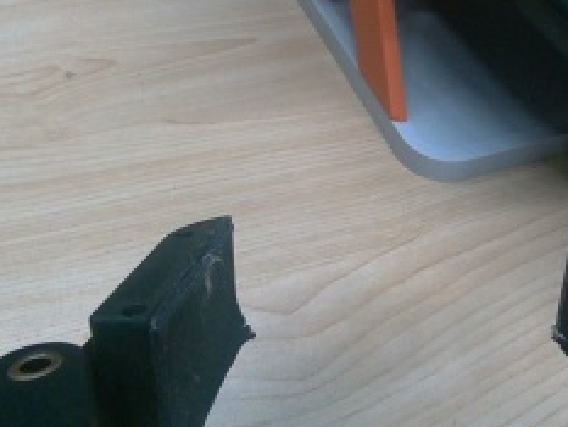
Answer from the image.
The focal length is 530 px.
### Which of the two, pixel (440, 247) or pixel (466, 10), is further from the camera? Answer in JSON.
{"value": "pixel (466, 10)"}

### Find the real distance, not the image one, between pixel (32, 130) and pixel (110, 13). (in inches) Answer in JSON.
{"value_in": 3.7}

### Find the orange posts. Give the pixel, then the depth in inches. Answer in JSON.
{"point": [376, 20], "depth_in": 8.9}

